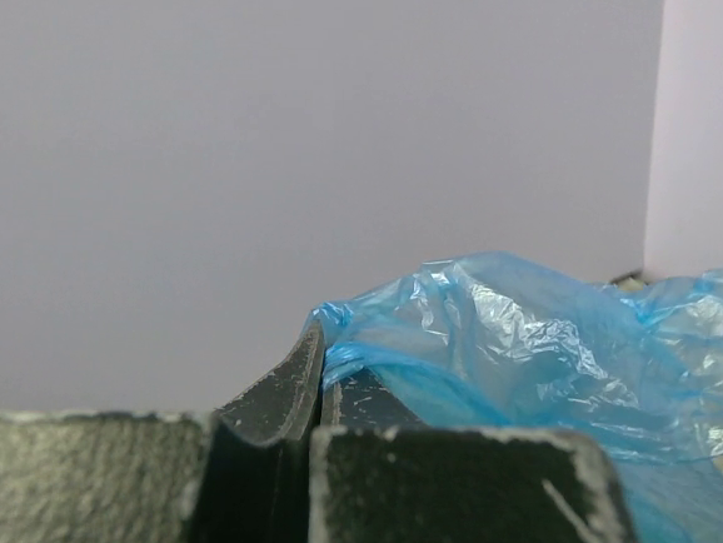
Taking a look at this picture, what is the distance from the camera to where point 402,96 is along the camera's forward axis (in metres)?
0.594

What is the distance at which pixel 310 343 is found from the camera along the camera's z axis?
0.120 meters

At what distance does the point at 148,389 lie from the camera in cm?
60.8

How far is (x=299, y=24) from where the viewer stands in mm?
500

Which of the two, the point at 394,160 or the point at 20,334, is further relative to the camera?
the point at 394,160

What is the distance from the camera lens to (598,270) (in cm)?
89.2

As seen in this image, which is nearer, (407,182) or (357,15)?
(357,15)

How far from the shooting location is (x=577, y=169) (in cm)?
76.3

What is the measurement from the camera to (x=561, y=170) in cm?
75.1

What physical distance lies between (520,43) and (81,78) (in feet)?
1.685

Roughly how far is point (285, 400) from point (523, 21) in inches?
26.32

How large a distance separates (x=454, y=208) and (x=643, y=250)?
45.0 centimetres

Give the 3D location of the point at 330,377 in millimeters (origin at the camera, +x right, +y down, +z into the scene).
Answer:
(-6, 21, 98)

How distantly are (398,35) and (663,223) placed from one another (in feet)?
1.947

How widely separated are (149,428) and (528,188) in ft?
2.519

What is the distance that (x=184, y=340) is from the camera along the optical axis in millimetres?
602

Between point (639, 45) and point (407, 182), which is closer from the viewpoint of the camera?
point (407, 182)

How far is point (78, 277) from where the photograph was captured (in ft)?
1.688

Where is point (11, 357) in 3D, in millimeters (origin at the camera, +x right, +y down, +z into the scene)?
(-379, 93, 517)

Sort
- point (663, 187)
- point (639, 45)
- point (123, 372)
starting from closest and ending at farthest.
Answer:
point (123, 372) < point (639, 45) < point (663, 187)

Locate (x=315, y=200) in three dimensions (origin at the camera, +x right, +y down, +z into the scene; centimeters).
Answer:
(-5.6, -8.7, 60.3)

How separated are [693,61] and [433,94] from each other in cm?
39.8

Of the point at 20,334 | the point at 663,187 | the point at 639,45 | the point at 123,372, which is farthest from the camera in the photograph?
the point at 663,187
